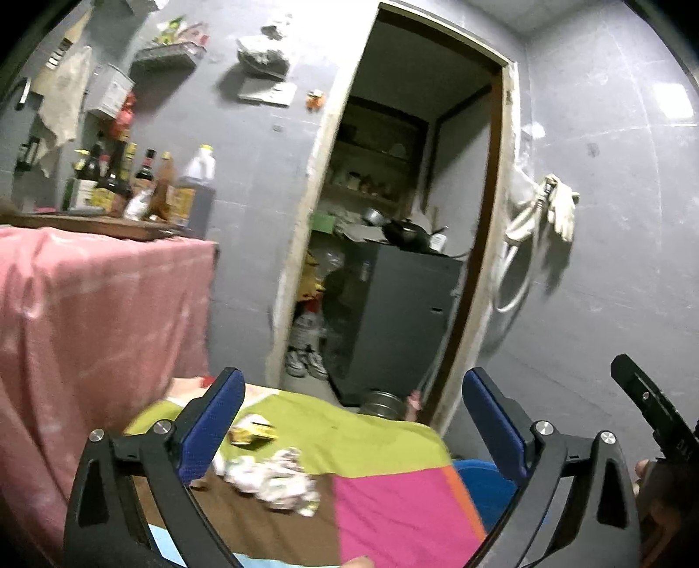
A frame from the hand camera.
- If I'm looking through this camera, how far away is point x=373, y=275, in millimeters? Digits only.
= 1199
- Which object has the greater depth, point x=474, y=404 or point x=252, y=395?
= point x=252, y=395
- Point x=391, y=314 is how far from point x=373, y=275, in millimeters? Digits only.
= 210
- What's the 3D distance point x=290, y=299 to point x=252, y=395, in millimeters? Digits only.
= 403
- So how far away from us is point x=460, y=316 in this picture, in millimeters? Digits only.
= 1040
- If I'm looking through this camera, how far away is point x=290, y=299, in millimeters? Digits only.
= 795
- What's the camera's distance to point x=266, y=107, in millimeters? Digits only.
= 644
